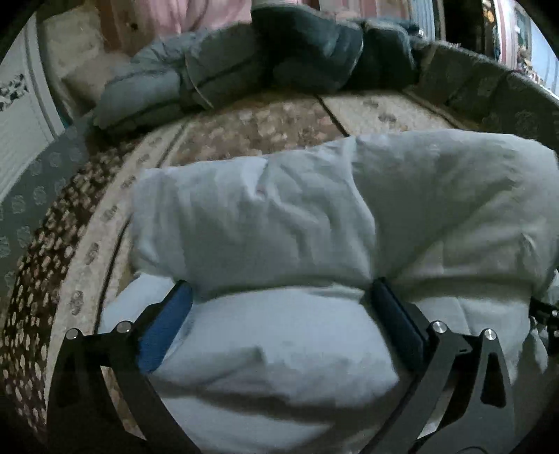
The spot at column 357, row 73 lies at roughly 493 mm from the camera.
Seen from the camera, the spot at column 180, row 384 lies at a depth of 63 mm.
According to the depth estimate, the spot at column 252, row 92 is 629 mm from the camera.
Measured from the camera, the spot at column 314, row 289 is 102 mm away.
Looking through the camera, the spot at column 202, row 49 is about 538 mm away.
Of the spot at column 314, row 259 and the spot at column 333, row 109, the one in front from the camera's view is the spot at column 314, row 259.
